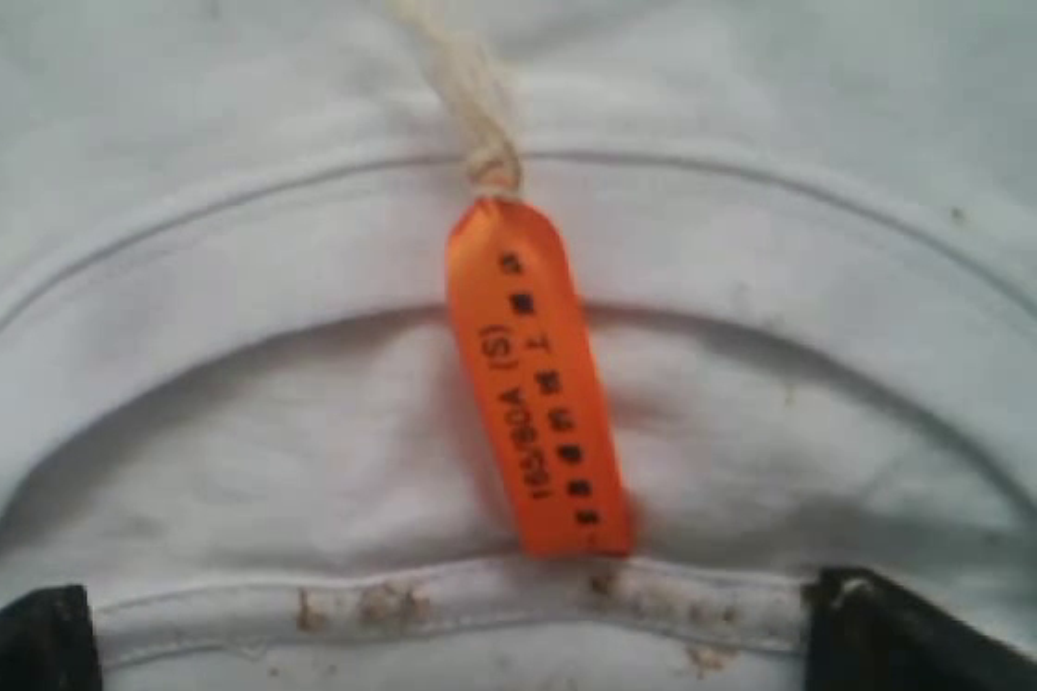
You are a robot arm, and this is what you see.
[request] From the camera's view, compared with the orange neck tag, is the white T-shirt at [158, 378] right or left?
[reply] left
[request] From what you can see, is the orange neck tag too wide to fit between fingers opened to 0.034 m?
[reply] No.
